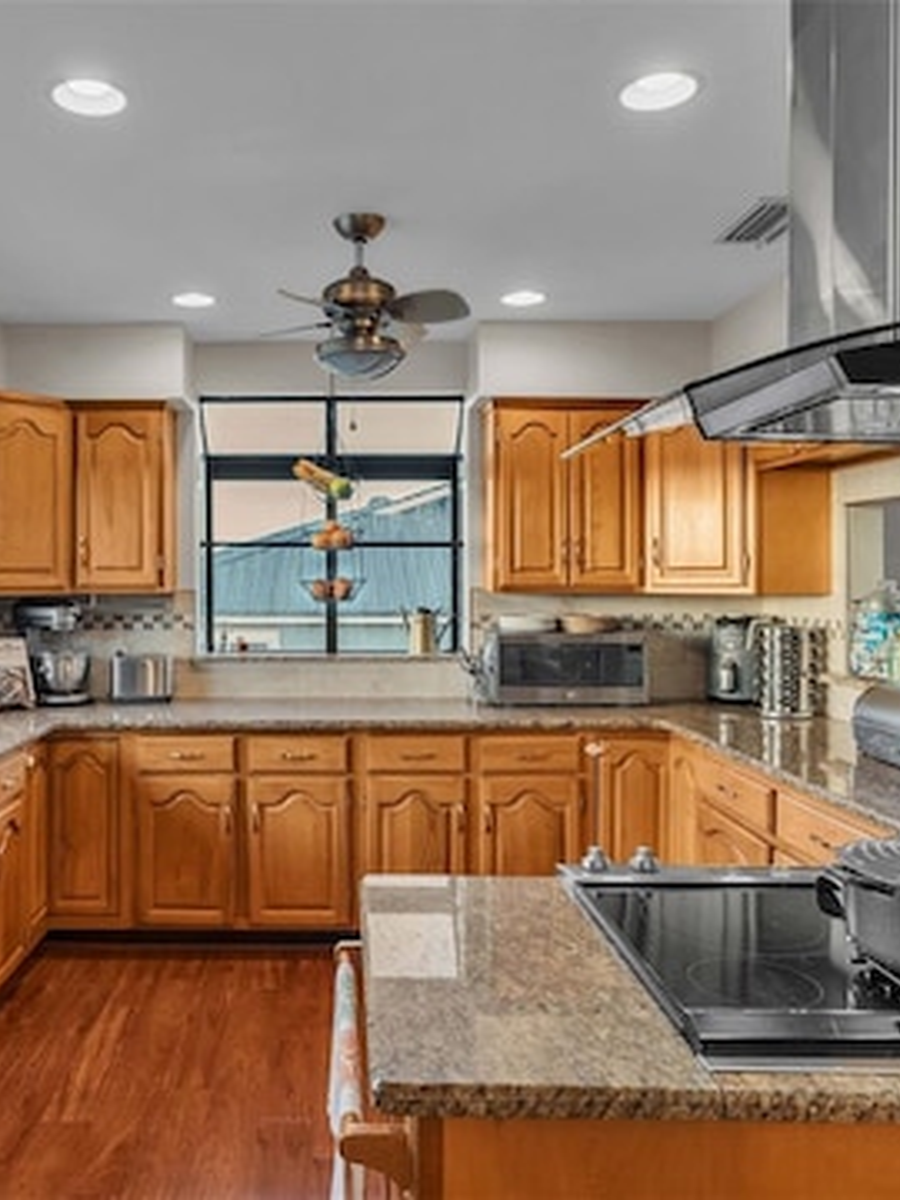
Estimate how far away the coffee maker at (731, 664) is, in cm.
449.6
